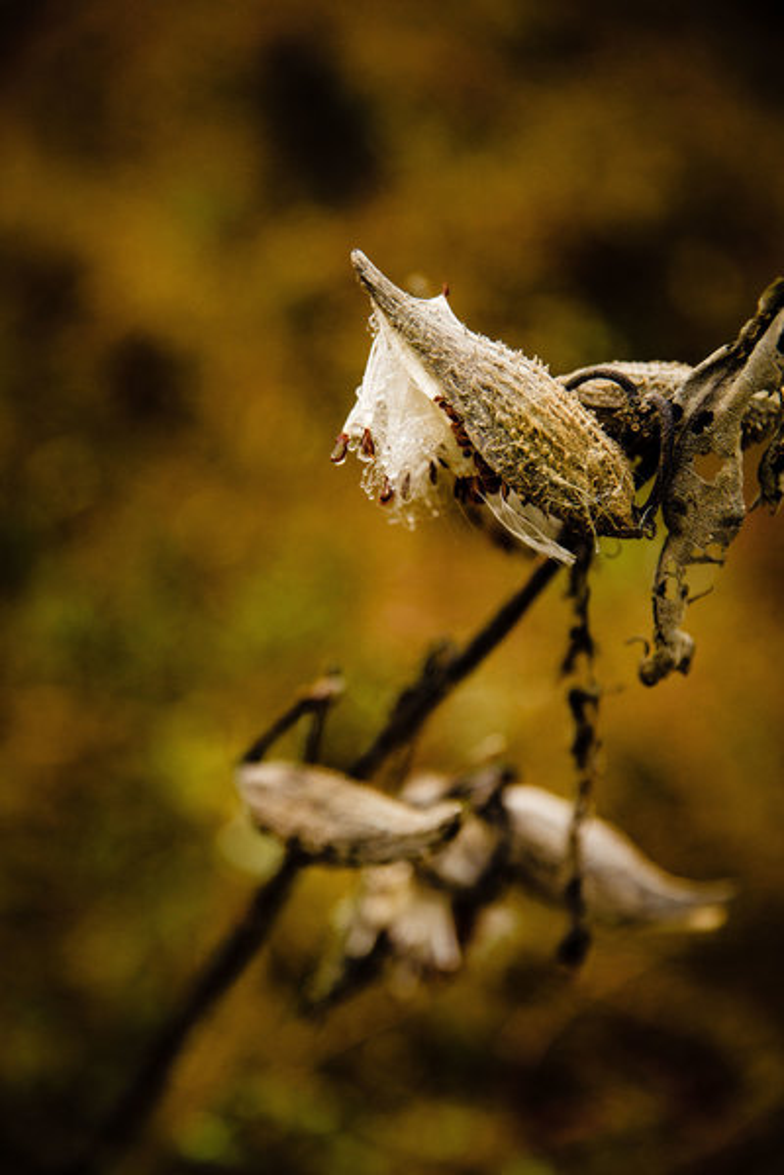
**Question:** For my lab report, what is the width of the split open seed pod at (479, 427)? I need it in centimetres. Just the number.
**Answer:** 4.2

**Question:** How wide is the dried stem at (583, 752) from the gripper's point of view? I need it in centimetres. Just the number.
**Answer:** 0.6

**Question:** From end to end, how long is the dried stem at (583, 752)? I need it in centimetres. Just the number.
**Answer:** 10.5

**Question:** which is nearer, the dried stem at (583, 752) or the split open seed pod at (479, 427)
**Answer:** split open seed pod

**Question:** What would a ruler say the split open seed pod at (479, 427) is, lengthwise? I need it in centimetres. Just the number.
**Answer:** 8.1

